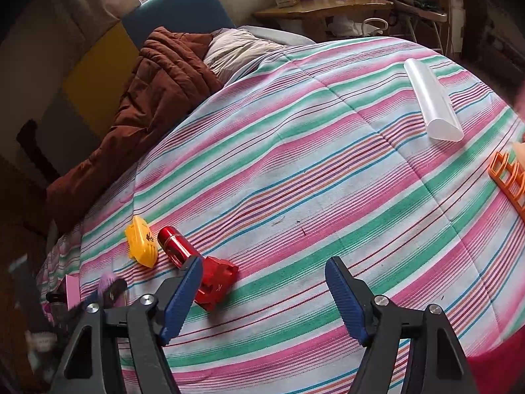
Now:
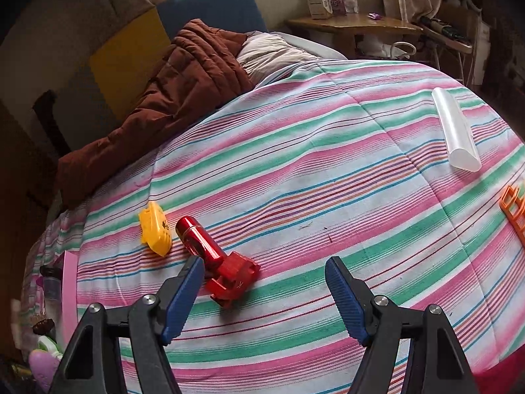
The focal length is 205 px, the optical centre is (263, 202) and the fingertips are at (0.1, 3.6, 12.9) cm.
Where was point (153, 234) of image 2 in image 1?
[139, 248]
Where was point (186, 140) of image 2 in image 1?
[161, 150]
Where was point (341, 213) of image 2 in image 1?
[313, 204]
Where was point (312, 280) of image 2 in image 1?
[289, 275]
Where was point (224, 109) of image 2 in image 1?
[194, 113]
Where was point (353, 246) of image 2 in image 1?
[328, 237]
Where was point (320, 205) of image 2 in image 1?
[291, 198]
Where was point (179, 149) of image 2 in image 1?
[155, 160]
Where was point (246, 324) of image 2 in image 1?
[231, 324]
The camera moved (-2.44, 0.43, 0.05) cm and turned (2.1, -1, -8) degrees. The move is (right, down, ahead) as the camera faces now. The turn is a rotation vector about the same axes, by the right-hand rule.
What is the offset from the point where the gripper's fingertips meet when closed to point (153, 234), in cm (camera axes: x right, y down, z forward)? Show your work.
Match in image 1: (139, 248)
Lens distortion: too large to triangulate
Depth by eye ≈ 19.4 cm
Right of the camera ≈ -11.7 cm
Down from the camera ≈ 3.4 cm
From the fingertips = (right, down, depth) - fingertips = (-11.7, 3.4, 19.4) - (0.1, 3.6, 12.9) = (-11.8, -0.2, 6.5) cm
Would the fingertips close on that exact spot? no
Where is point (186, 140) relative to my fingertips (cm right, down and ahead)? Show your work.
Match in image 1: (161, 150)
Lens distortion: too large to triangulate
Depth by eye ≈ 29.2 cm
Right of the camera ≈ -12.0 cm
Down from the camera ≈ -9.8 cm
From the fingertips = (right, down, depth) - fingertips = (-12.0, -9.8, 29.2) - (0.1, 3.6, 12.9) = (-12.1, -13.4, 16.3) cm
Would the fingertips close on that exact spot? no
